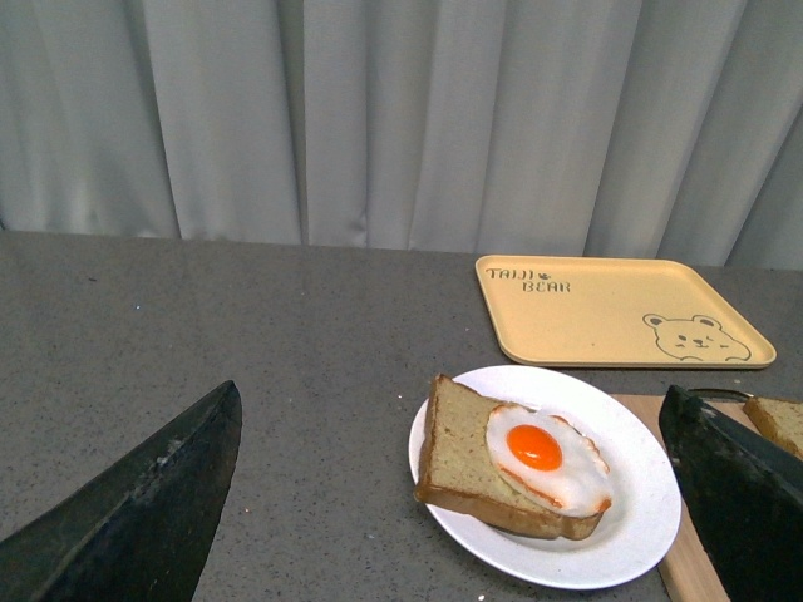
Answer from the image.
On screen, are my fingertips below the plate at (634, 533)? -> No.
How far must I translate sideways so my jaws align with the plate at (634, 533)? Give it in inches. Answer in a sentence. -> In the left-right direction, the plate at (634, 533) is displaced from the claw by 6.0 inches to the right.
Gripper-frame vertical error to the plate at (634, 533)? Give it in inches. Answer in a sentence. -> For the arm to point straight at the plate at (634, 533), its up/down shift in the gripper's frame is 9.6 inches down.
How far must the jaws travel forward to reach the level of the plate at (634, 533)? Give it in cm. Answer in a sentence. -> Only counting the approach direction, the plate at (634, 533) is forward of the fingertip plane by 14.3 centimeters.
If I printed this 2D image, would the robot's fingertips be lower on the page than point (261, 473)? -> No.
